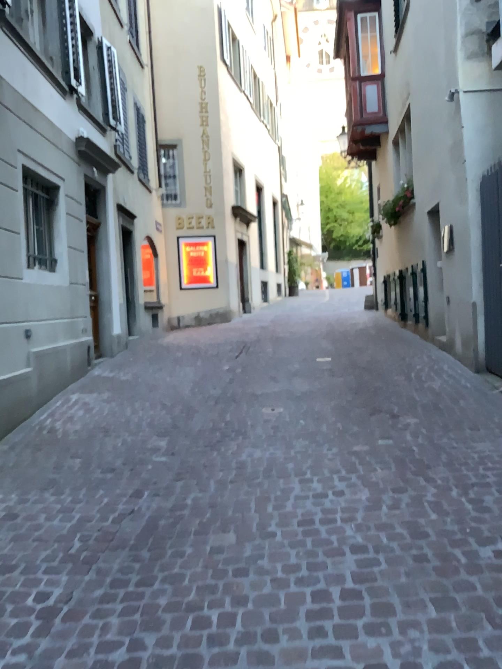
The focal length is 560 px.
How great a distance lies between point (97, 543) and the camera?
2.77 m

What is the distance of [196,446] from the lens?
423cm

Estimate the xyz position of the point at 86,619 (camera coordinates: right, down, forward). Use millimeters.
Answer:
(-631, 1128, 2168)

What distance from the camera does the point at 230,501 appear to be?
3.16 m

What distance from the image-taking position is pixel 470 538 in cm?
248

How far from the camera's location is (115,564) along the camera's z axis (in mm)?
2557

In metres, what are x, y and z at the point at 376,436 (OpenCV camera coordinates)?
(0.92, 0.79, 4.08)

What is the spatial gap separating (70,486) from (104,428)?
128cm

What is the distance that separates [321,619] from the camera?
6.60ft

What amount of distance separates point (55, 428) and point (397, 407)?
9.65 ft

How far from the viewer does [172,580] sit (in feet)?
7.82

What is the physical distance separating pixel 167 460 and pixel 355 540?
1.77m

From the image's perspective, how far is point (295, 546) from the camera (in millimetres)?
2559

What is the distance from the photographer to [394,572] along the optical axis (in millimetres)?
2266

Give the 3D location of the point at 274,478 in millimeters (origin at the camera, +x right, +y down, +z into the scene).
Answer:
(151, 928, 3449)

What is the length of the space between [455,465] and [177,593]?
6.24ft
